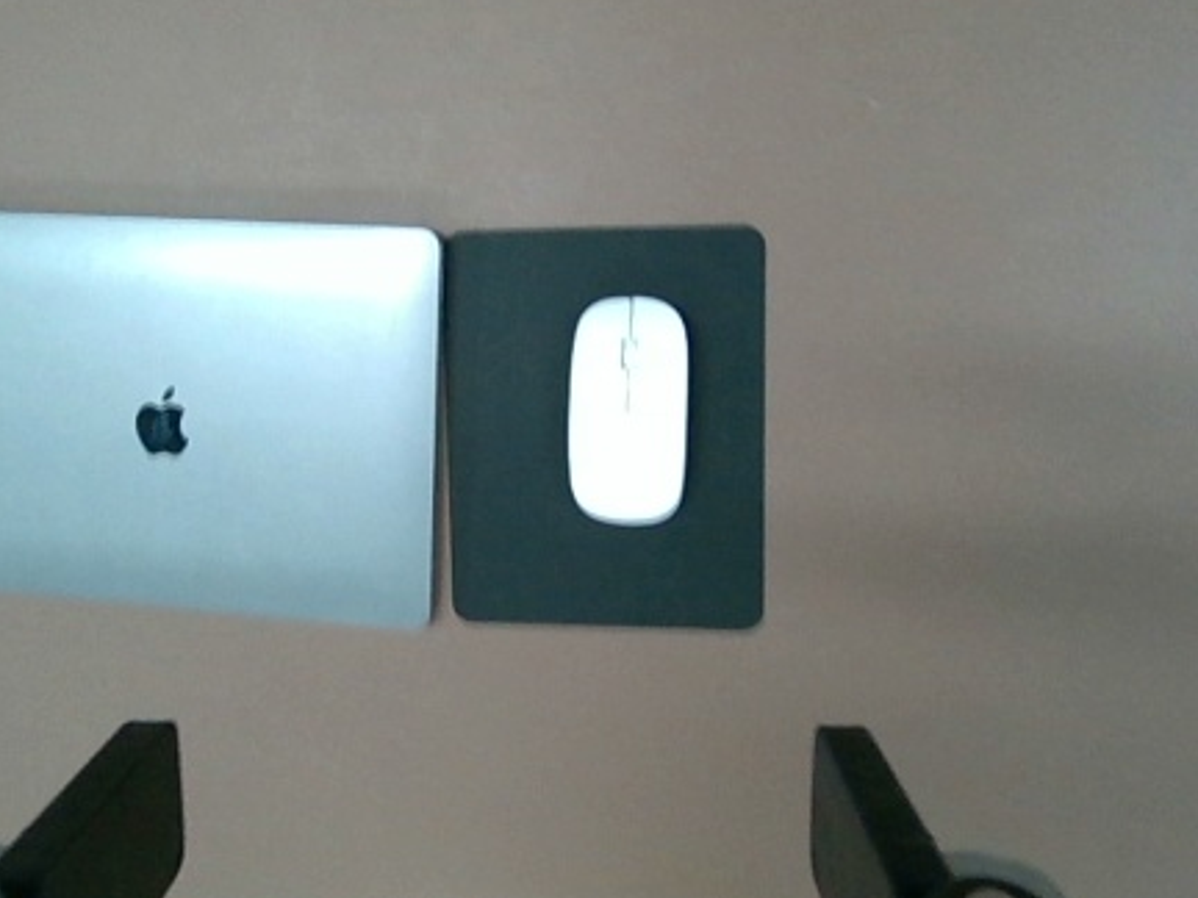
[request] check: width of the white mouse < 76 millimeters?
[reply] Yes
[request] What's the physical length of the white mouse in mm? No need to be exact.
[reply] Roughly 114 millimeters
